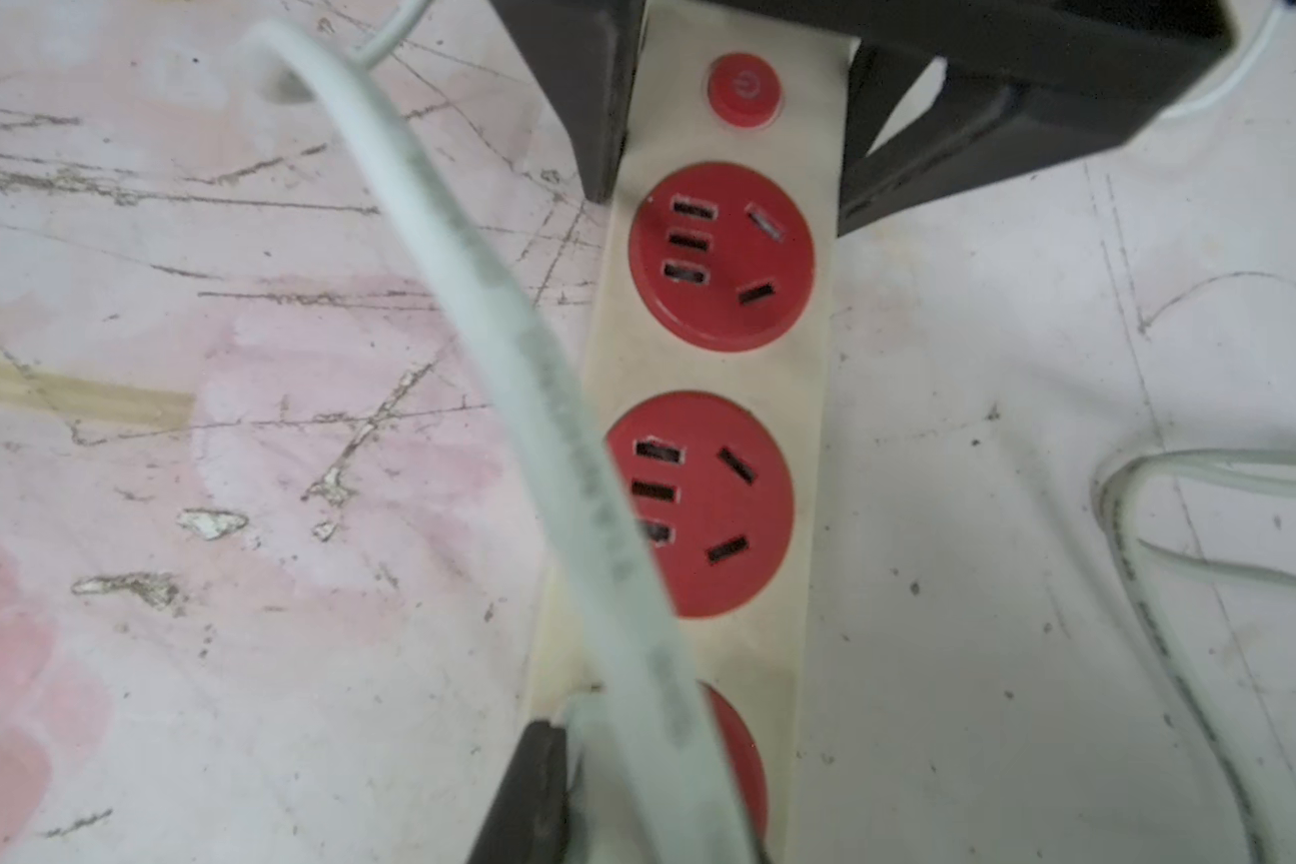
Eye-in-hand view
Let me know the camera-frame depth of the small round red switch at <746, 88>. Maybe 13.8 cm.
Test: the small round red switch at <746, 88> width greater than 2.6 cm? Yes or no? No.
